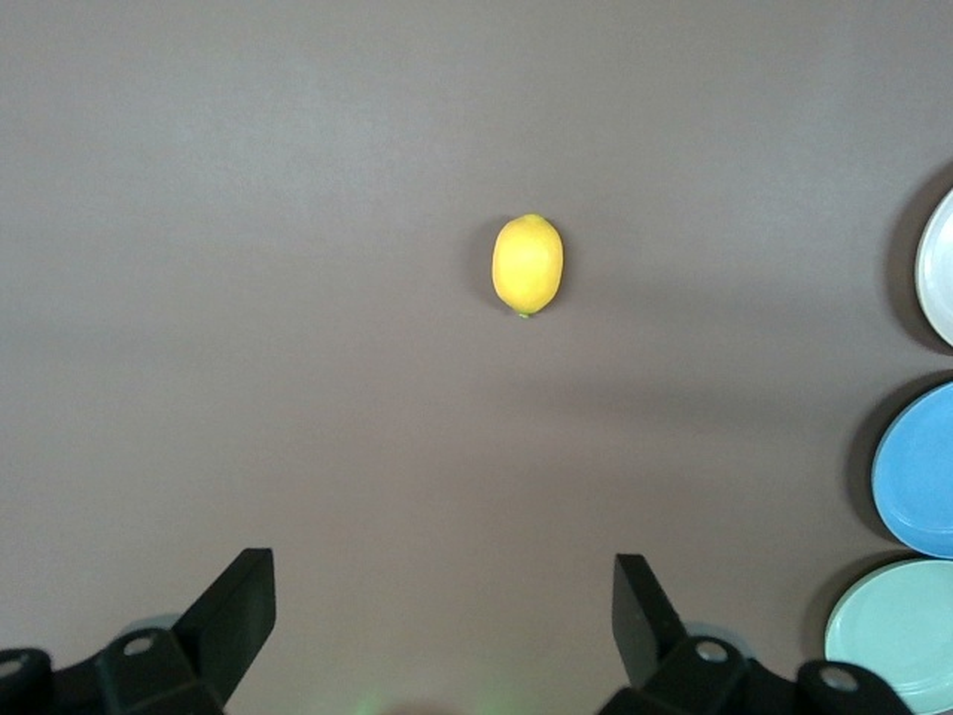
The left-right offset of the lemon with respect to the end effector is 4.9cm right.
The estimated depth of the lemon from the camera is 49.3cm.
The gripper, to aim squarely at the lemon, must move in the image up.
